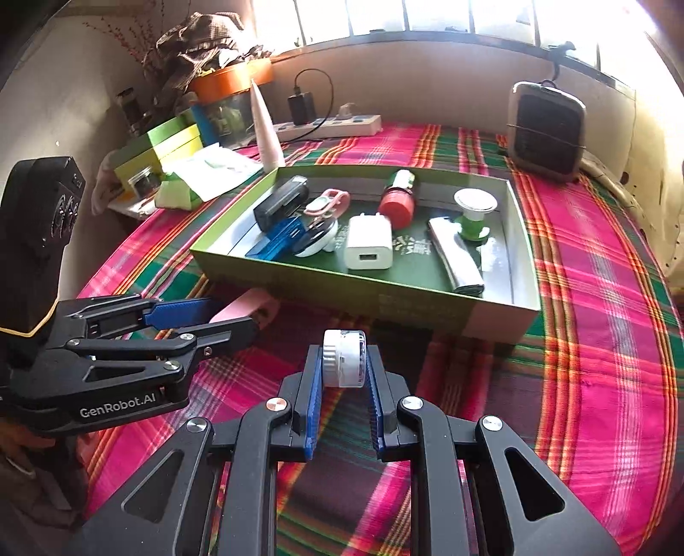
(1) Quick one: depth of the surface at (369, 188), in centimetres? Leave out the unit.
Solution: 24.8
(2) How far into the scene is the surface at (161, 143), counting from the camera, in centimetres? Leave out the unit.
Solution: 42.8
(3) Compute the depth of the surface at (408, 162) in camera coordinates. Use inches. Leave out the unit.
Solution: 12.2
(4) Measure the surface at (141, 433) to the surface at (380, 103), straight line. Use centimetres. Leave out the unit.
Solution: 68.3
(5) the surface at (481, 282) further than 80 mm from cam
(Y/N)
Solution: Y.
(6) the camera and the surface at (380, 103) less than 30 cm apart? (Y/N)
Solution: N.
